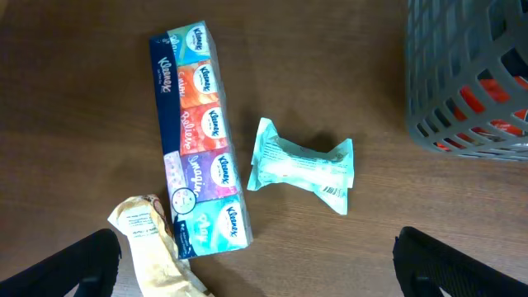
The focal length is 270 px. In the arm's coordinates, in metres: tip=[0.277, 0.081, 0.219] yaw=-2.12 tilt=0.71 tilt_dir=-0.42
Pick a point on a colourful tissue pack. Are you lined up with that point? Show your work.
Colourful tissue pack: at (209, 217)
Where the gripper would land if it went straight down: (283, 225)
Gap right in the picture ≈ -0.072 m
Gap up in the picture ≈ 0.009 m
Picture right, in the arm's axes = (cos(yaw), sin(yaw)) = (cos(-2.12), sin(-2.12)) = (-0.522, -0.853)
Picture up, in the arm's axes = (-sin(yaw), cos(yaw)) = (0.853, -0.522)
Move = gap right · picture right + gap up · picture up = -0.072 · (-0.522, -0.853) + 0.009 · (0.853, -0.522) = (0.045, 0.057) m
New position = tip + move = (0.277, 0.081) + (0.045, 0.057) = (0.322, 0.138) m
Length of the move = √(0.045² + 0.057²) = 0.073 m
Lined up (within 0.02 m)? 0.073 ≥ 0.02, so no
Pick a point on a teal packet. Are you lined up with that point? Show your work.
Teal packet: at (286, 163)
Where the gripper would land if it went straight down: (283, 225)
Gap right in the picture ≈ 0.005 m
Gap up in the picture ≈ 0.064 m
Picture right, in the arm's axes = (cos(yaw), sin(yaw)) = (cos(-2.12), sin(-2.12)) = (-0.522, -0.853)
Picture up, in the arm's axes = (-sin(yaw), cos(yaw)) = (0.853, -0.522)
Move = gap right · picture right + gap up · picture up = 0.005 · (-0.522, -0.853) + 0.064 · (0.853, -0.522) = (0.052, -0.038) m
New position = tip + move = (0.277, 0.081) + (0.052, -0.038) = (0.329, 0.043) m
Length of the move = √(0.052² + (-0.038)²) = 0.064 m
Lined up (within 0.02 m)? 0.064 ≥ 0.02, so no
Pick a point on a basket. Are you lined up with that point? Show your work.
Basket: at (466, 40)
Where the gripper would land if it went straight down: (283, 225)
Gap right in the picture ≈ 0.128 m
Gap up in the picture ≈ 0.125 m
Picture right, in the arm's axes = (cos(yaw), sin(yaw)) = (cos(-2.12), sin(-2.12)) = (-0.522, -0.853)
Picture up, in the arm's axes = (-sin(yaw), cos(yaw)) = (0.853, -0.522)
Move = gap right · picture right + gap up · picture up = 0.128 · (-0.522, -0.853) + 0.125 · (0.853, -0.522) = (0.040, -0.174) m
New position = tip + move = (0.277, 0.081) + (0.040, -0.174) = (0.317, -0.093) m
Length of the move = √(0.040² + (-0.174)²) = 0.179 m
Lined up (within 0.02 m)? 0.179 ≥ 0.02, so no
